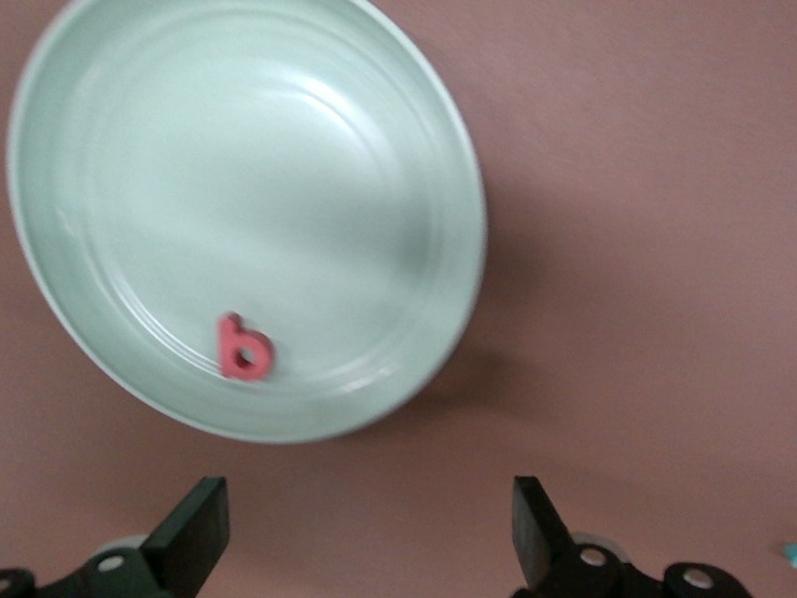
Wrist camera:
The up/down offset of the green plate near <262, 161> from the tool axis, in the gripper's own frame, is 0.119 m up.
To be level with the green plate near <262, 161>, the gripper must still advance 0.051 m.
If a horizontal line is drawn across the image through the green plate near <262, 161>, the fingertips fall below it.
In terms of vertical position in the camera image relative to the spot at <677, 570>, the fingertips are further up.
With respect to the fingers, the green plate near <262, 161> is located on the left.
